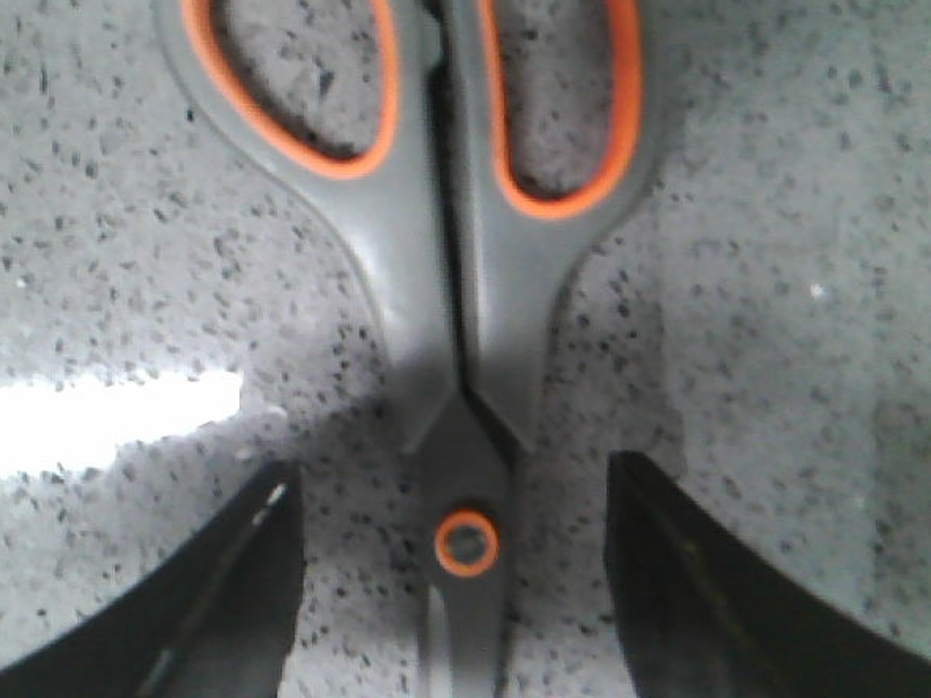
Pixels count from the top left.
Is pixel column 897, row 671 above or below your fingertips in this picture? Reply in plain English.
In the picture, pixel column 897, row 671 is below the fingertips.
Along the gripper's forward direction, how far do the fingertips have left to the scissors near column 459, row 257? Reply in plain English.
The fingertips would come level with the scissors near column 459, row 257 after a forward move of 2.1 centimetres.
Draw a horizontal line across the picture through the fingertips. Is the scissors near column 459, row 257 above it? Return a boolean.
True.
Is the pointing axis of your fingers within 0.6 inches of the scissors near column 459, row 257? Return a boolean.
false
